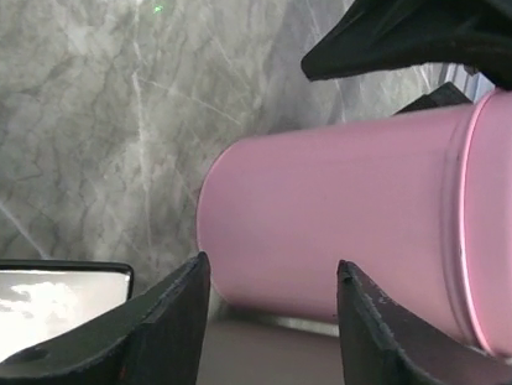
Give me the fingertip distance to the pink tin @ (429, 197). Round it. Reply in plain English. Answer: Right now, the pink tin @ (429, 197) is 7 centimeters from the gripper tips.
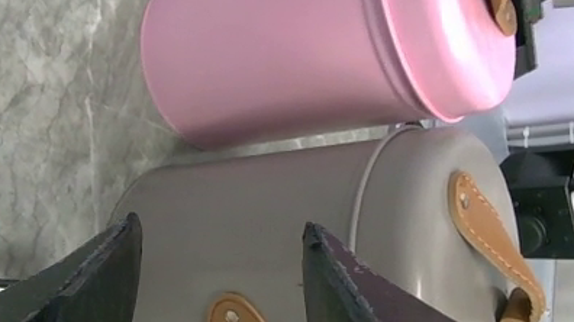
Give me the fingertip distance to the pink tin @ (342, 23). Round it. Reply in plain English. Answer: Right now, the pink tin @ (342, 23) is 12 centimeters from the gripper tips.
